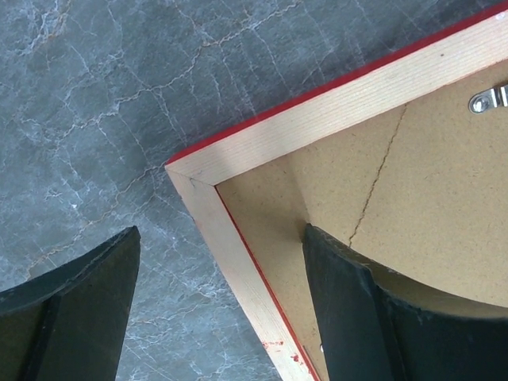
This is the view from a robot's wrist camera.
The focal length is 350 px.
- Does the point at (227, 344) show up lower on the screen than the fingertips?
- Yes.
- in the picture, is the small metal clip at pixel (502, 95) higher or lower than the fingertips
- In the picture, the small metal clip at pixel (502, 95) appears higher than the fingertips.
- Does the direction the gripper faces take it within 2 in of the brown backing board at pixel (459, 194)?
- No.
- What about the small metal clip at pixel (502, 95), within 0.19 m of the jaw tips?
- Yes.
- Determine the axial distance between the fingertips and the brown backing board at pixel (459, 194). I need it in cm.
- 0.8 cm more.
